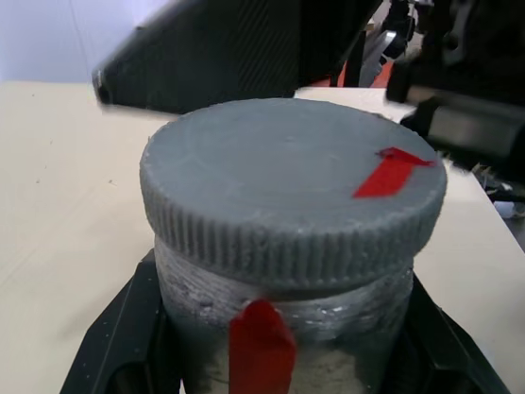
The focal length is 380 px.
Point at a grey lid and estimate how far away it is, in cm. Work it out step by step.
Location: (251, 181)
Edges: (142, 189), (442, 198)
Apparent span = √((442 − 142)² + (198 − 189)²) = 300 px
Real span ≈ 4.5 cm
Distance = focal length × real span / apparent span = 380 × 4.5 / 300 = 5.7 cm
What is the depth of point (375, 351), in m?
0.060
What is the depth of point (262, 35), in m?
0.081
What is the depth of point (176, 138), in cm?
6.7
